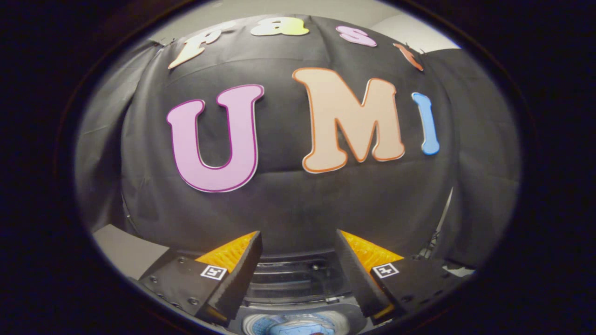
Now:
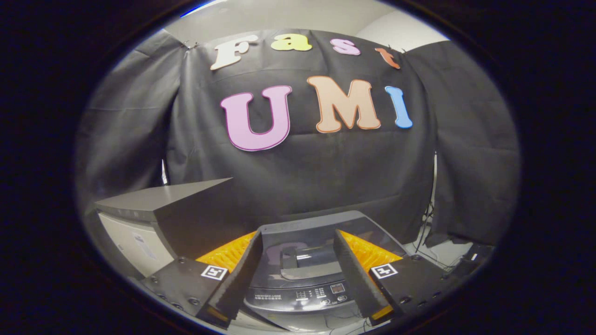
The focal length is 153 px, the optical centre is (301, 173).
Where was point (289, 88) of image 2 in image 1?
[260, 89]
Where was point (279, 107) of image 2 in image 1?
[241, 123]
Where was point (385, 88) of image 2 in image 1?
[412, 95]
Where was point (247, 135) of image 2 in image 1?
[197, 168]
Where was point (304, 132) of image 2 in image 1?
[282, 168]
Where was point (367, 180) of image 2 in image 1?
[370, 233]
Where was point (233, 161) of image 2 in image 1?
[185, 202]
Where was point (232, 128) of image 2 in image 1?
[178, 156]
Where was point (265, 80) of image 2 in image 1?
[227, 78]
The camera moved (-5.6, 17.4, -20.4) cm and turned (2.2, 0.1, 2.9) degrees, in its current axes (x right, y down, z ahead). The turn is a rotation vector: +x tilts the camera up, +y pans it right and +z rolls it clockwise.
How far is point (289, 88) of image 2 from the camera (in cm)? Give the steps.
Same point in image 1: (260, 89)
Lens distortion: too large to triangulate
Depth by eye ~ 51.2 cm
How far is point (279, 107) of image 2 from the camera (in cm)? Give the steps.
Same point in image 1: (241, 123)
Lens distortion: too large to triangulate
Depth by eye ~ 51.7 cm
